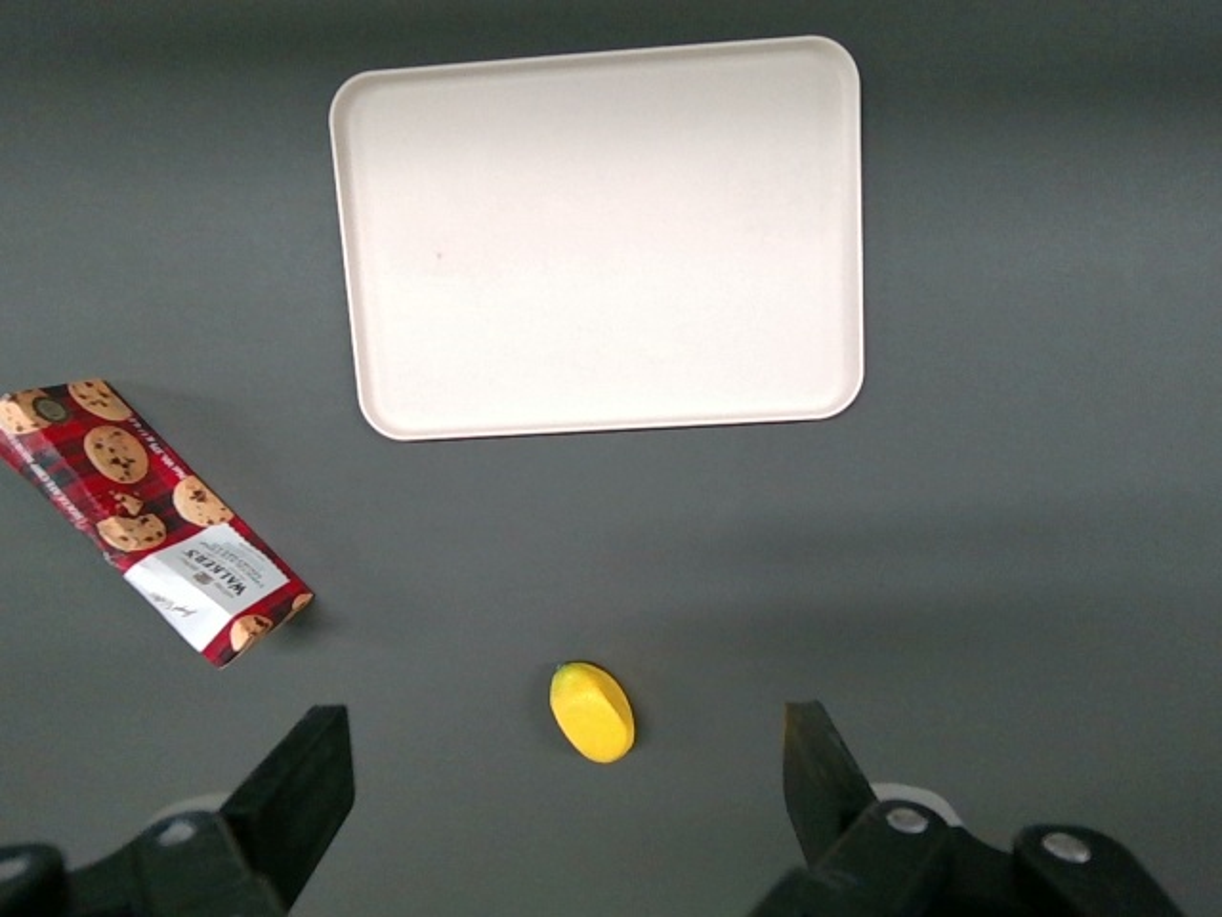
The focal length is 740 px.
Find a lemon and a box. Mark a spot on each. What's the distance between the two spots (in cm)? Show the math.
Lemon: at (594, 713), depth ≈ 55.7 cm
Box: at (144, 518), depth ≈ 53.6 cm
Offset across the image ≈ 35.9 cm
Depth offset = 55.7 − 53.6 = 2.1 cm
Total distance = √(offset across the image² + depth offset²) = √(35.9² + 2.1²) = 36.0 cm
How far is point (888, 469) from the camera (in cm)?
55.6
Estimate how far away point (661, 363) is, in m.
0.554
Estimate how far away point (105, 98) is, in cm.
54.9
